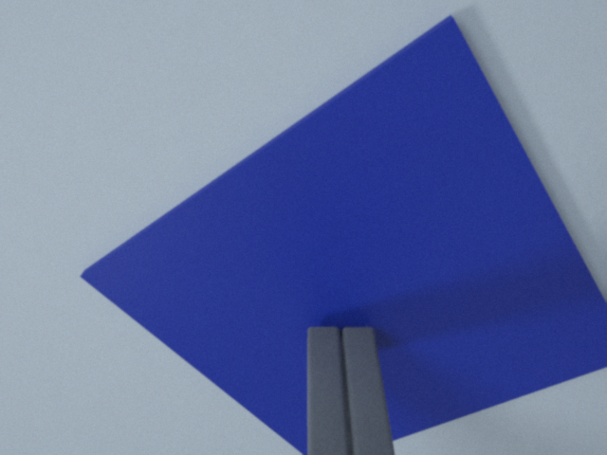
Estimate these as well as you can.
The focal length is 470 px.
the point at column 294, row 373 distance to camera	5.6 inches.
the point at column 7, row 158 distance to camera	4.3 inches.
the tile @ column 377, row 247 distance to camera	4.5 inches.
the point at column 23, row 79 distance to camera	3.9 inches.
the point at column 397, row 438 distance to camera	6.2 inches.
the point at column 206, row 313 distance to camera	5.1 inches.
